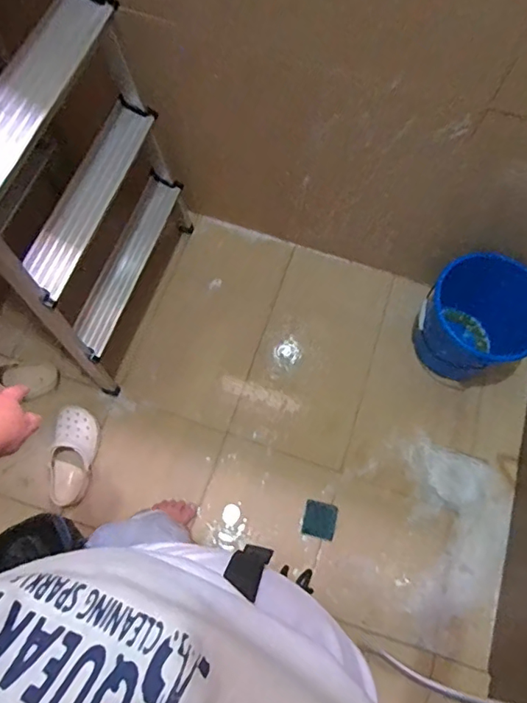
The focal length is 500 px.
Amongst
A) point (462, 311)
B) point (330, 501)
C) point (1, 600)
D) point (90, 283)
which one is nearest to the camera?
point (1, 600)

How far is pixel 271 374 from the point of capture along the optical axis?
52.42 inches

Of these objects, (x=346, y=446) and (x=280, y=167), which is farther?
(x=280, y=167)

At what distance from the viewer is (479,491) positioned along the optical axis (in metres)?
1.226

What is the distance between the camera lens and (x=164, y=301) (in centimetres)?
139.5

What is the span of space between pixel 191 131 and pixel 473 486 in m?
1.144

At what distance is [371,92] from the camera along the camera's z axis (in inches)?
49.12

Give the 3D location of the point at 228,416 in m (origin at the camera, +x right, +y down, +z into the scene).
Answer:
(-0.090, 0.167, 1.287)

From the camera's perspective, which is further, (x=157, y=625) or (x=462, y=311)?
(x=462, y=311)

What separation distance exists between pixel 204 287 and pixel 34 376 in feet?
1.635

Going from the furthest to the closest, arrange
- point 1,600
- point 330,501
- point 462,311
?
point 462,311 > point 330,501 > point 1,600

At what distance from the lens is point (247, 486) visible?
4.051 ft

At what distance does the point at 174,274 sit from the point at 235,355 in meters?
0.295

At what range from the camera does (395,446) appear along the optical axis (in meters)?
1.270

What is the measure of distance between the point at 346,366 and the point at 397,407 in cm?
17.1

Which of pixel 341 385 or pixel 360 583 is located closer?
pixel 360 583

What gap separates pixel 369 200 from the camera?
4.108ft

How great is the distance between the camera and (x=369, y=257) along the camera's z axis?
142.4 cm

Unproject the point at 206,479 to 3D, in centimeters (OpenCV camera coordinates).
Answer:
(-14.0, 31.3, 122.9)

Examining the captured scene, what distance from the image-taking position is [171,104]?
1.228m

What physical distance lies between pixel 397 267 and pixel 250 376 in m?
0.525

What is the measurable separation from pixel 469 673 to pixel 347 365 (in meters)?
0.744

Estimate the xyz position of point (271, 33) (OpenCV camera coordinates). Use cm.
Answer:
(2.0, -74.9, 118.1)
